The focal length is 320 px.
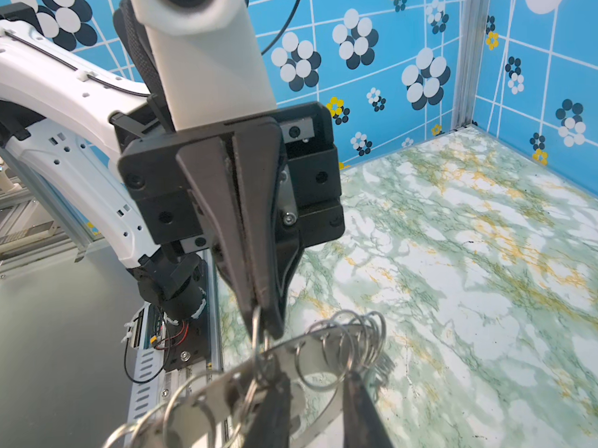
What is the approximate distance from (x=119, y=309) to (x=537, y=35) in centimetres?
95.0

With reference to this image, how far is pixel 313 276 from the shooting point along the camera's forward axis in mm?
564

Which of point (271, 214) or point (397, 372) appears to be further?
point (397, 372)

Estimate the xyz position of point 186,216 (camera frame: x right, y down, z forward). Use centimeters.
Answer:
(-5.6, -0.4, 16.3)

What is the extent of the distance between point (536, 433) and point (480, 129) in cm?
66.8

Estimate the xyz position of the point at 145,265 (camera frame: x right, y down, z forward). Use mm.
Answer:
(-209, 52, 447)

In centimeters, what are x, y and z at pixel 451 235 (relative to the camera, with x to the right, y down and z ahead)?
(27.8, 1.8, 56.1)

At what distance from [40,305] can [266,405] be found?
773 millimetres

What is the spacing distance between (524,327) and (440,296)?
0.110m

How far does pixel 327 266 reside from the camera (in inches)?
22.56

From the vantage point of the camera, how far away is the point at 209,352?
1.634 ft

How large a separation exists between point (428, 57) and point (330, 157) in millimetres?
747

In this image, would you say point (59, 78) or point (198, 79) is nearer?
point (198, 79)

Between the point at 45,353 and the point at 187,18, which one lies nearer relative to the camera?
the point at 187,18

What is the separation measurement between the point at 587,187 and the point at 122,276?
948 mm

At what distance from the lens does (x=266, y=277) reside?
99 mm

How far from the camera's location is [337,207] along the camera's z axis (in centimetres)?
17.3

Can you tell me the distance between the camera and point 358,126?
2.653 feet

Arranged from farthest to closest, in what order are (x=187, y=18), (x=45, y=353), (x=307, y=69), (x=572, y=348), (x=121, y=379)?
(x=307, y=69) > (x=45, y=353) > (x=121, y=379) > (x=572, y=348) > (x=187, y=18)

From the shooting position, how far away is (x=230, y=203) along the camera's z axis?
117 mm

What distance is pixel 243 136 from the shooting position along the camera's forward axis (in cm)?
13.6

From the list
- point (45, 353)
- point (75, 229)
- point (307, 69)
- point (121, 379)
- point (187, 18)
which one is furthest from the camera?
point (75, 229)

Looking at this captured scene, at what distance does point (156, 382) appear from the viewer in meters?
0.488
